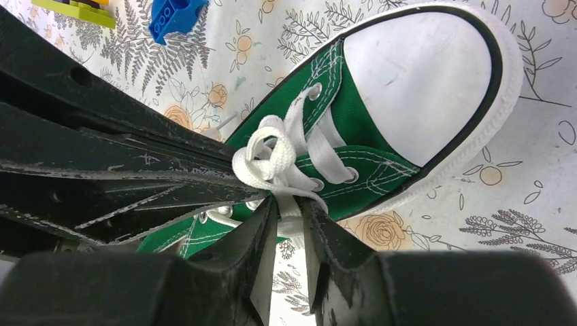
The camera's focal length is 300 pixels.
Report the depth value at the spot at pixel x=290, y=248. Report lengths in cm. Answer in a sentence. The camera is separated from the spot at pixel x=290, y=248 by 20.8 centimeters.
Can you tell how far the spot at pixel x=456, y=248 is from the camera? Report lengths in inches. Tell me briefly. The depth of the spot at pixel x=456, y=248 is 6.1 inches.
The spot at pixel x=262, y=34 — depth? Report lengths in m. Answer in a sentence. The spot at pixel x=262, y=34 appears at a camera distance of 0.201 meters.
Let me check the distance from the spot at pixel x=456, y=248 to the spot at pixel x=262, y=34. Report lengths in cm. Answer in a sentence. The direct distance between the spot at pixel x=456, y=248 and the spot at pixel x=262, y=34 works out to 17.8 centimeters.
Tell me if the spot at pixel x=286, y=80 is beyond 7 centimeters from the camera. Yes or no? yes
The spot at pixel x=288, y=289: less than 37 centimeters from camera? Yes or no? yes
